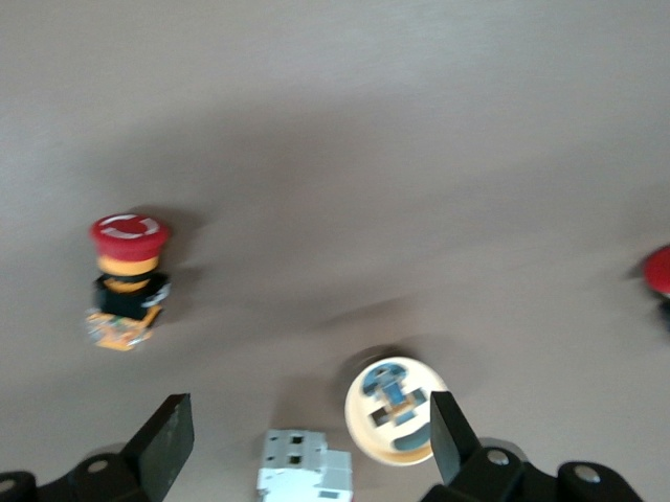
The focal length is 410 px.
To measure how far the red push button near [126, 282] is from the gripper, holding the tape's zero end at the gripper, which way would the tape run as seen from the camera, right or left?
A. left
B. right
A.

If a caption for this image read 'the white breaker is on the right, the red push button near [126, 282] is on the left', would the caption contain an error?
A. yes
B. no
B.

Sweeping upward from the bottom border of the picture, would the red push button near [126, 282] be reached after the white breaker?
A. yes
B. no
A.

